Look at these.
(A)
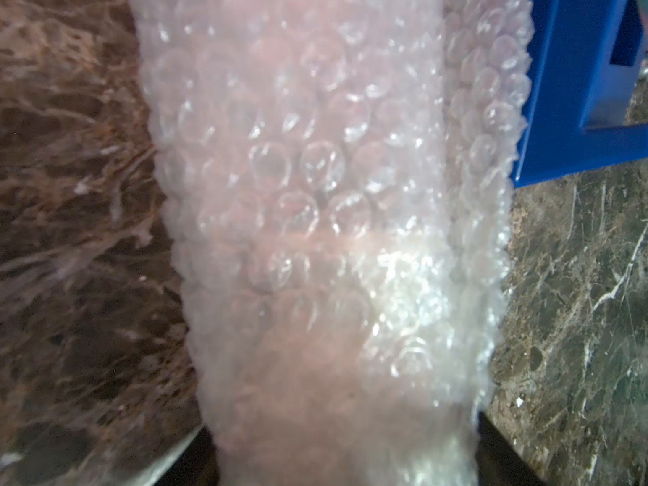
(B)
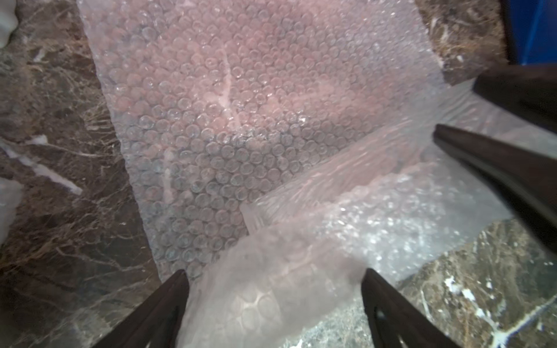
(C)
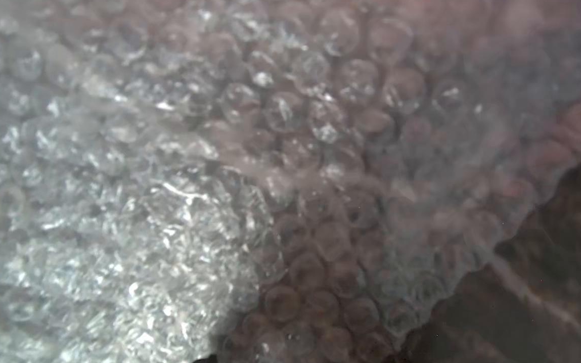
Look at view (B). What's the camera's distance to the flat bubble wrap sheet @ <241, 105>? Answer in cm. 15.7 centimeters
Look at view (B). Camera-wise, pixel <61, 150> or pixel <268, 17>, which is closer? pixel <61, 150>
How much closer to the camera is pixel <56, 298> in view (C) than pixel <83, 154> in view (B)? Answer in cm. 3.1 centimeters
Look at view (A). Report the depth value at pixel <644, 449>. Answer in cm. 27.4 centimeters
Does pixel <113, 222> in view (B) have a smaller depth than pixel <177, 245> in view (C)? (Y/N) N
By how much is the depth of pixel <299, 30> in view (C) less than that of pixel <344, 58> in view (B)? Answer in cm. 9.8 centimeters
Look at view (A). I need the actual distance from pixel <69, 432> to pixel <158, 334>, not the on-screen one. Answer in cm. 3.1 centimeters
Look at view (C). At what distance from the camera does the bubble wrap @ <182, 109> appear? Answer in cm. 9.0 centimeters
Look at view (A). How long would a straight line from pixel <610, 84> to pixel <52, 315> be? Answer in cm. 22.6 centimeters
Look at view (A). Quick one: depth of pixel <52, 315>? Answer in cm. 8.6 centimeters
